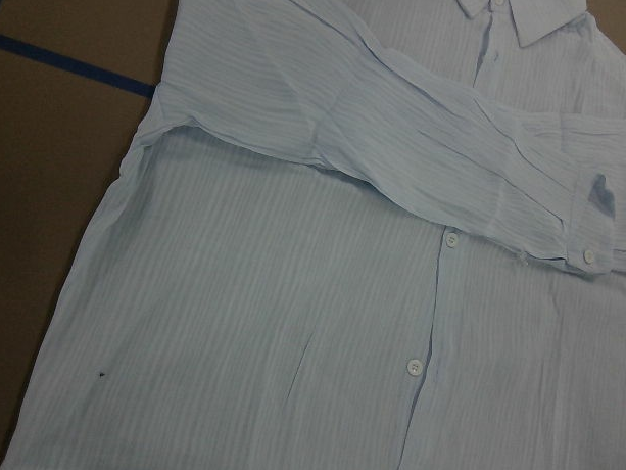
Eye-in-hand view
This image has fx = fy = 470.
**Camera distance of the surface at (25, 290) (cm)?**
29.3 centimetres

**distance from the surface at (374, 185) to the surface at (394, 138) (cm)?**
5.1 centimetres

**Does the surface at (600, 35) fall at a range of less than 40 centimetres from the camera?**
Nope

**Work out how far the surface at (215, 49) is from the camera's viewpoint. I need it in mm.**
363 millimetres

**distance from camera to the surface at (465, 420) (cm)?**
37.6 centimetres

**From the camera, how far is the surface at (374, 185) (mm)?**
379 millimetres

